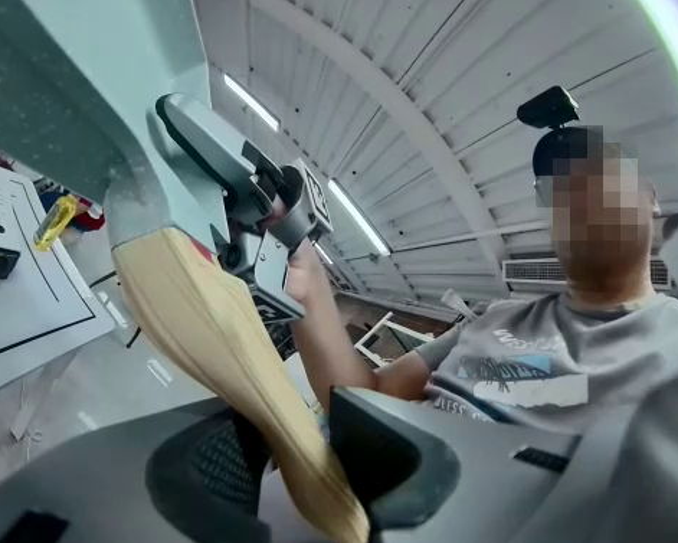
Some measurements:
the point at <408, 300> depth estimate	4.12 metres.
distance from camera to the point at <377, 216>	3.35 metres.
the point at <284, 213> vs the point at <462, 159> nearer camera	The point at <284, 213>.
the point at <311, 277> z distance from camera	0.23 metres.
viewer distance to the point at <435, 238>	2.69 metres.
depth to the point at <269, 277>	0.16 metres.
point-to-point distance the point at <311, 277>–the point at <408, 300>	4.16 metres.
